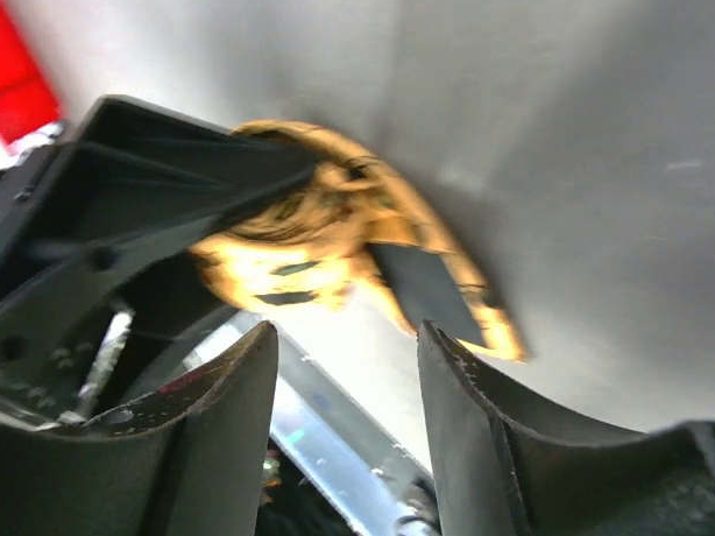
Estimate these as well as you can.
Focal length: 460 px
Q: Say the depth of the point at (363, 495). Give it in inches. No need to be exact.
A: 22in.
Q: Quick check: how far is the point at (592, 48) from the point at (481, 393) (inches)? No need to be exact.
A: Around 3in.
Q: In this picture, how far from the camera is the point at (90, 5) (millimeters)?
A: Roughly 275mm from the viewpoint.
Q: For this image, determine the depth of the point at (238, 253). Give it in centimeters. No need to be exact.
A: 16cm.
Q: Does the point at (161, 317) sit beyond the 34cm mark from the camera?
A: No.
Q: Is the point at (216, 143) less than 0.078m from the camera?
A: No.
